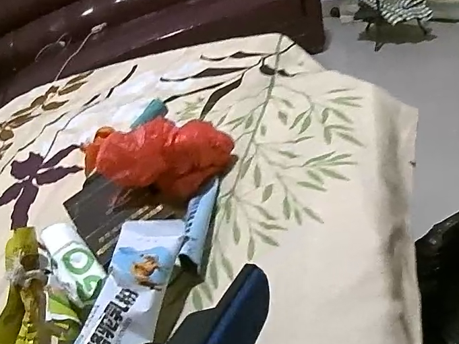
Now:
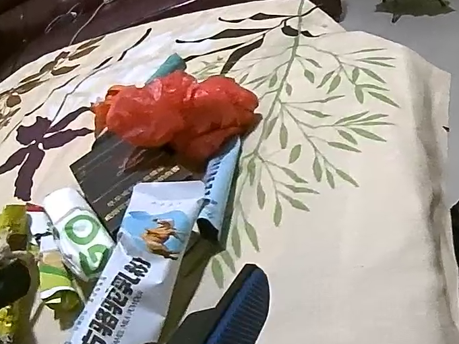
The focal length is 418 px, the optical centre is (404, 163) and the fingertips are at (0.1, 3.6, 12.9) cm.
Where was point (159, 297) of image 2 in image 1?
[146, 323]
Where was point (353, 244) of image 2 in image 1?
[317, 277]
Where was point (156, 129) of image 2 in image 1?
[141, 171]
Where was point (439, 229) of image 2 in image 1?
[401, 260]
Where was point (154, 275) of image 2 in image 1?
[141, 304]
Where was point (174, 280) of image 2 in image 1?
[159, 308]
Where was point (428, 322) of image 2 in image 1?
out of view
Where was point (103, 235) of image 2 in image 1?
[97, 267]
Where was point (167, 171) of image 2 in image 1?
[152, 210]
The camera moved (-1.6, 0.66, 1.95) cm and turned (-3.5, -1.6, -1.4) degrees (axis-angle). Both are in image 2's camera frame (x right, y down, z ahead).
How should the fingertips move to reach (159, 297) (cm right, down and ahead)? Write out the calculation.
Match in image 1: (146, 323)
Lens distortion: too large to triangulate
Estimated depth: about 14.2 cm
Right of the camera: about -9.9 cm
Down from the camera: about 5.4 cm
Offset = (right, down, depth) - fingertips = (-9.9, 5.4, 14.2) - (0.1, 3.6, 12.9) = (-10.0, 1.8, 1.3) cm
Between the fingers? no
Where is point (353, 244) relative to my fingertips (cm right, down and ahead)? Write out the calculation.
Match in image 1: (317, 277)
Lens distortion: too large to triangulate
Estimated depth: about 18.5 cm
Right of the camera = (x - centre x) * depth / focal length = (353 - 404) * 18.5 / 418 = -2.3 cm
Down from the camera = (y - centre y) * depth / focal length = (244 - 163) * 18.5 / 418 = 3.6 cm
Offset = (right, down, depth) - fingertips = (-2.3, 3.6, 18.5) - (0.1, 3.6, 12.9) = (-2.4, 0.0, 5.6) cm
Between the fingers? no
